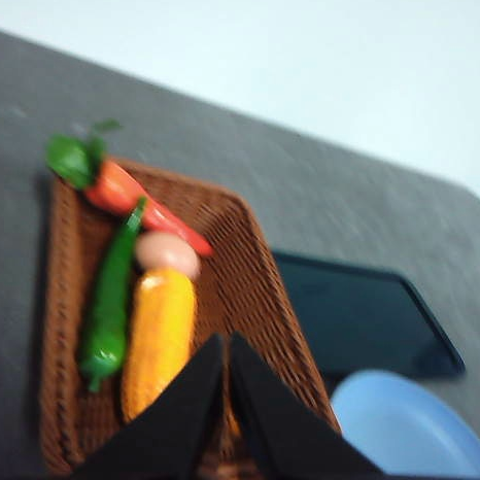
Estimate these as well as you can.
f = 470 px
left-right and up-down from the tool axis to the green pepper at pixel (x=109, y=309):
To center the green pepper at pixel (x=109, y=309) on the tool axis, the gripper moves 3 inches left and 4 inches down.
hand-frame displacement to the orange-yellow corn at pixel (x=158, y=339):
You'd move 2 inches left, 4 inches down and 7 inches forward.
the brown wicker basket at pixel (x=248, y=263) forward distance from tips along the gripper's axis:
12 inches.
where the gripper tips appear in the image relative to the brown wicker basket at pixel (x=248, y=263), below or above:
Below.
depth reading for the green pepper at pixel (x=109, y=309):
13 inches.
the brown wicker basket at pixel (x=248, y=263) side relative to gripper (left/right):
Right.
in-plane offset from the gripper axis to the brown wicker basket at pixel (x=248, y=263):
1 inch right, 4 inches down.
